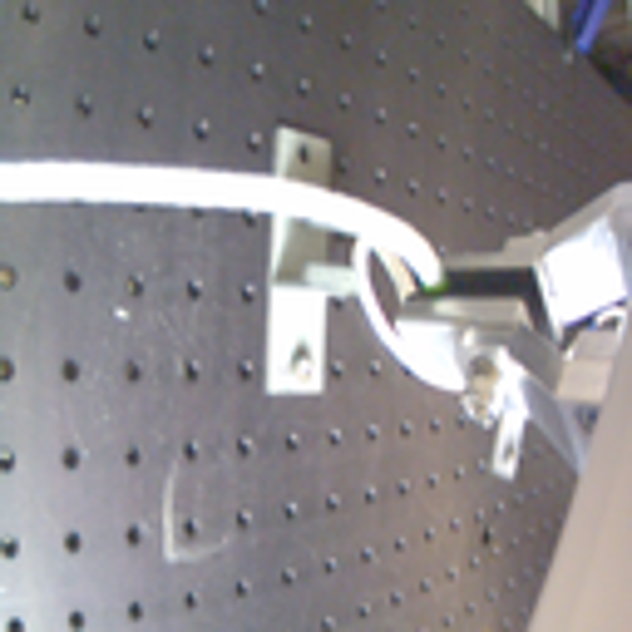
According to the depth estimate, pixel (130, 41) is 19 cm from the camera.
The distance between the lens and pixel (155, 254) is 19 cm.
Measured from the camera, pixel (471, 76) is 31 cm away.
